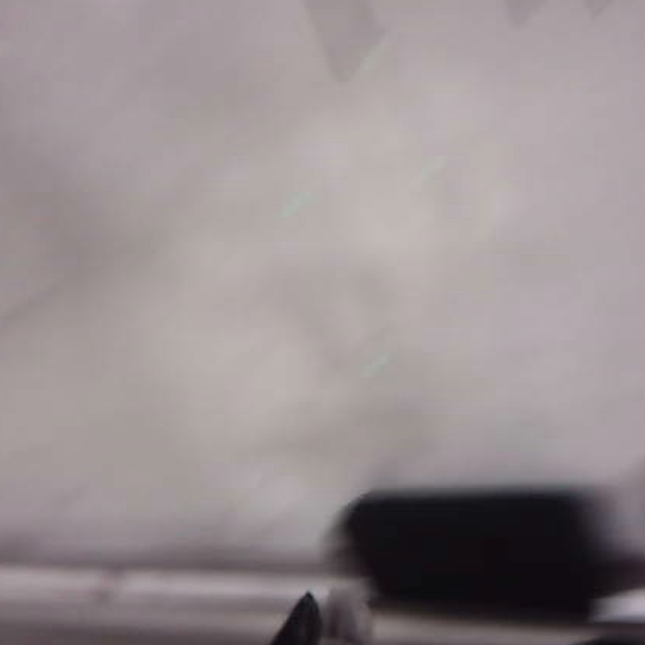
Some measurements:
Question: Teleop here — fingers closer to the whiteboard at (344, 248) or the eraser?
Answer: whiteboard

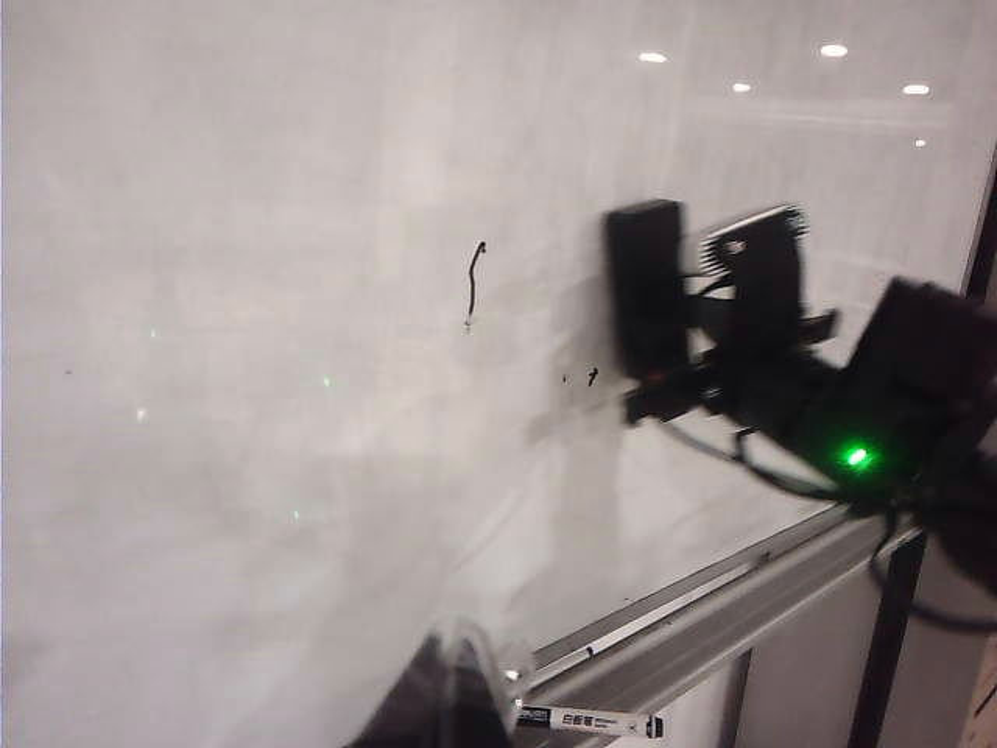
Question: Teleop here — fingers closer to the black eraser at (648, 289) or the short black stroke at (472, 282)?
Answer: short black stroke

